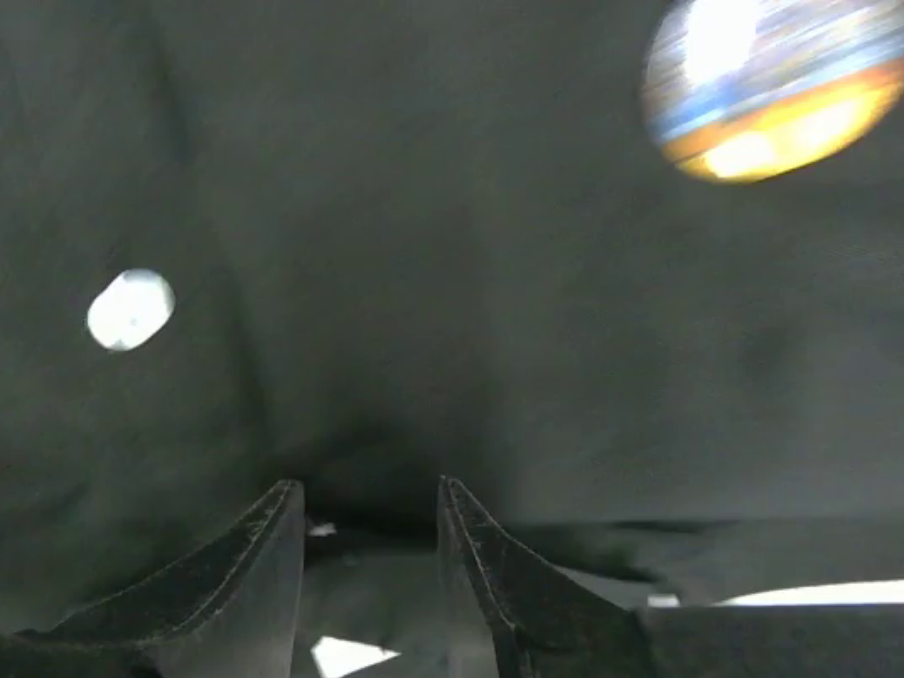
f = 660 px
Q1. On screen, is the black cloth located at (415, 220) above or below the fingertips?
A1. Above.

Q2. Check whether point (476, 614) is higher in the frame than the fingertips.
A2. No.

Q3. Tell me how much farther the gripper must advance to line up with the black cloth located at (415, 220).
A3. 2.0 inches.

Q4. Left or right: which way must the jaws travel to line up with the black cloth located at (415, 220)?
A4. Right.

